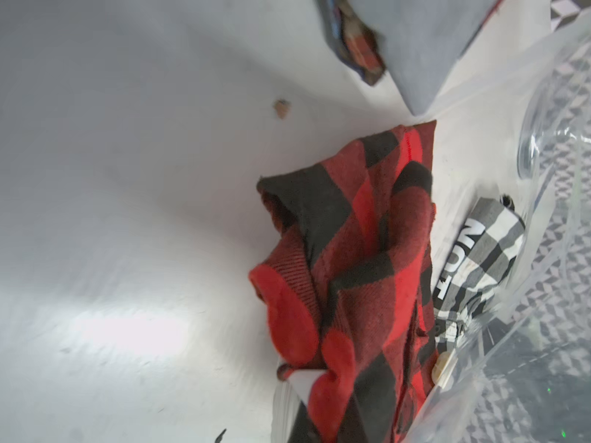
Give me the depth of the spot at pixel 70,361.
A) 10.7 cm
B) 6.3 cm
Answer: A
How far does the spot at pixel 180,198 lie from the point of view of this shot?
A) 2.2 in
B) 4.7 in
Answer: B
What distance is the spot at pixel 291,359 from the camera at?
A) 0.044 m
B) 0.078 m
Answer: B
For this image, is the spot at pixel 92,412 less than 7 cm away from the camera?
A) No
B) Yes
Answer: A
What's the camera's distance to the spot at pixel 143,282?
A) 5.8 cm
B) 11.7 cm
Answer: B
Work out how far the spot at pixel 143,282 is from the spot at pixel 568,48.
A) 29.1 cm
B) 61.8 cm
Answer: B
